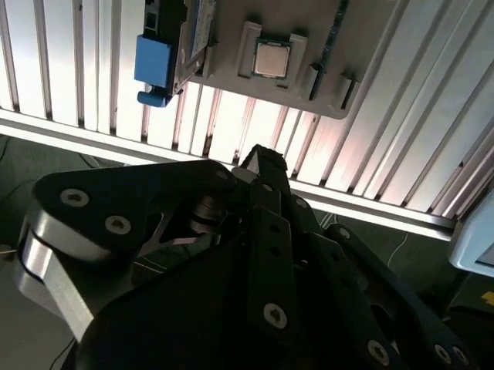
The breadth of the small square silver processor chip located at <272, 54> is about 1.3 in.
